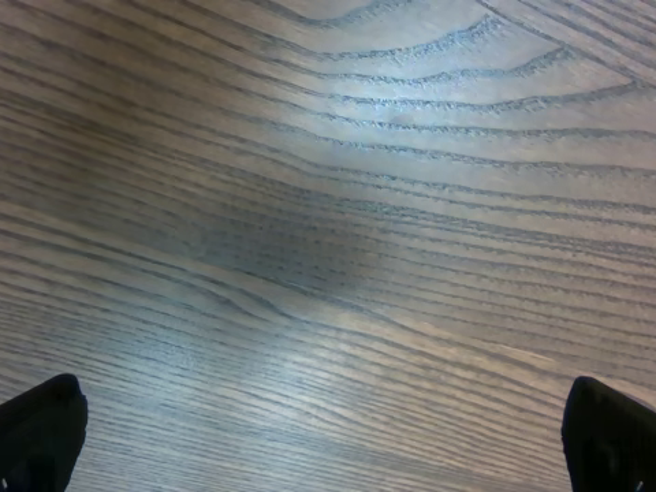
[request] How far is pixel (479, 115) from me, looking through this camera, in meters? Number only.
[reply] 0.169
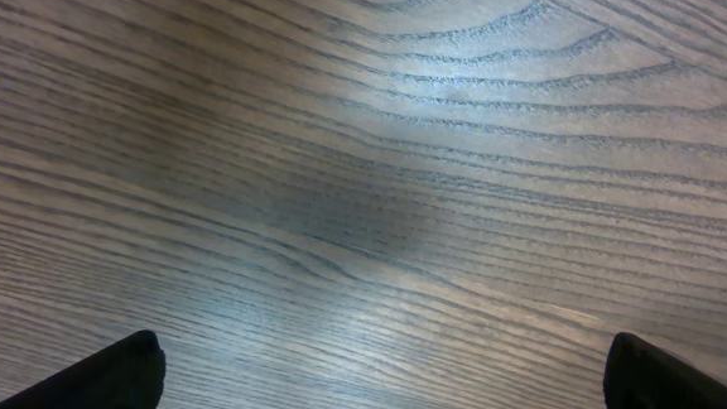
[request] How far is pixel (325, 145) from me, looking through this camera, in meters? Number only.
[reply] 0.169
